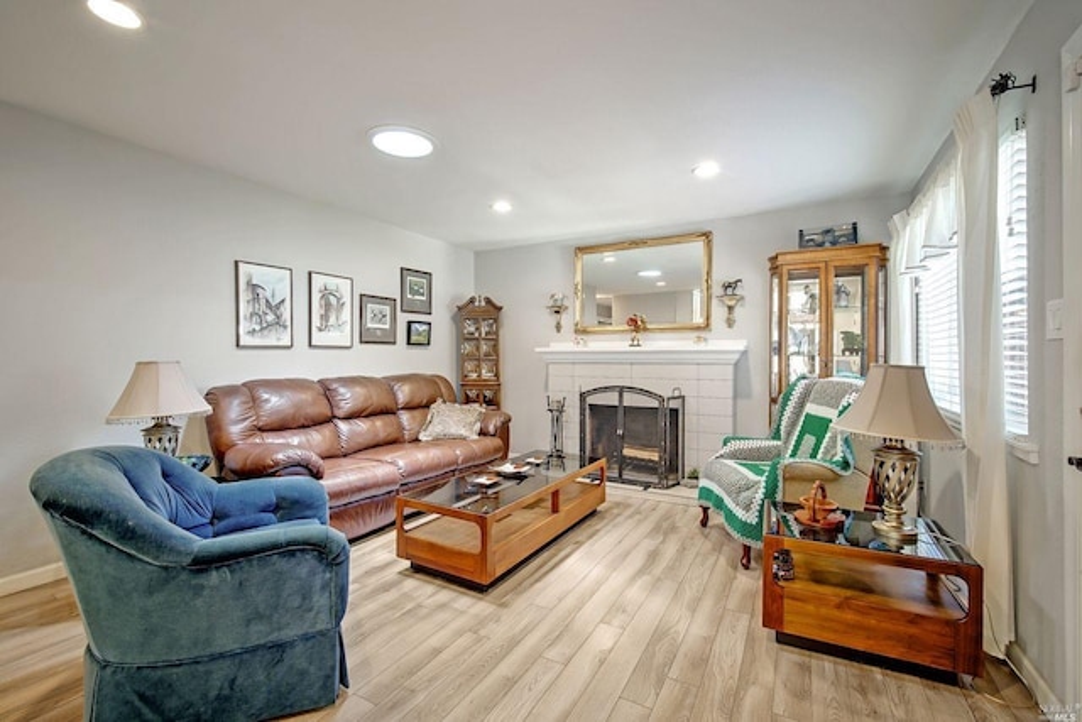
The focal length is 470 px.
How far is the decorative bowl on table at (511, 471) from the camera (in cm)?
327.0
